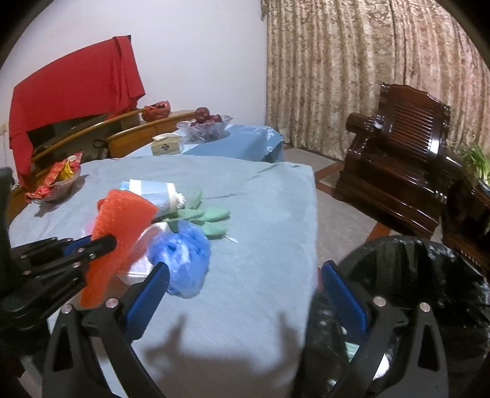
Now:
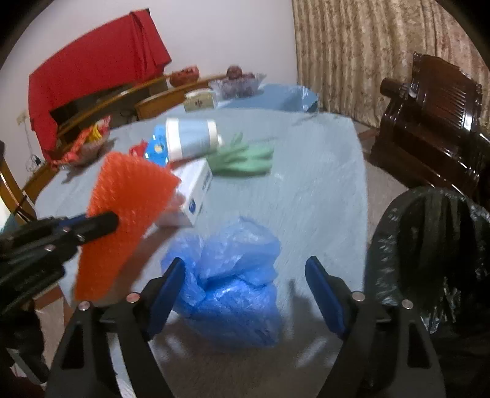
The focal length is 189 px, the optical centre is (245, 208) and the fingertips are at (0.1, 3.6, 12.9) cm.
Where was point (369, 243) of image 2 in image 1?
[311, 306]
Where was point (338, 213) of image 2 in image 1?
[284, 279]
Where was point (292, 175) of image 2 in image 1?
[246, 237]
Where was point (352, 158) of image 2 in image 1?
[305, 216]
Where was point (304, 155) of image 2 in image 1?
[259, 214]
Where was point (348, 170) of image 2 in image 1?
[299, 231]
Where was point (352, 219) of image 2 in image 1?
[296, 284]
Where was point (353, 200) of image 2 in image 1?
[300, 265]
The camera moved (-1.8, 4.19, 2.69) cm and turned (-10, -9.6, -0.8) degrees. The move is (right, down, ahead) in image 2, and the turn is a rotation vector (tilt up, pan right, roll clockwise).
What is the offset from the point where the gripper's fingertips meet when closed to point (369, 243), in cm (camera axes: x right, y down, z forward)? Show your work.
Match in image 1: (311, 306)
Lens distortion: too large to triangulate
Depth by eye ≈ 14.9 cm
Right of the camera ≈ 11.8 cm
Down from the camera ≈ 3.3 cm
From the fingertips = (right, down, depth) − fingertips = (11.8, 3.3, 14.9) − (0.1, 3.6, 12.9) = (11.7, -0.3, 2.0) cm
Is that point where the fingertips would close? no
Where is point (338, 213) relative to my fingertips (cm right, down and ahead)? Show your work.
Match in image 1: (284, 279)
Lens distortion: too large to triangulate
Depth by eye ≈ 18.3 cm
Right of the camera ≈ 9.9 cm
Down from the camera ≈ 0.6 cm
From the fingertips = (right, down, depth) − fingertips = (9.9, 0.6, 18.3) − (0.1, 3.6, 12.9) = (9.8, -3.0, 5.4) cm
Is that point where the fingertips would close? no
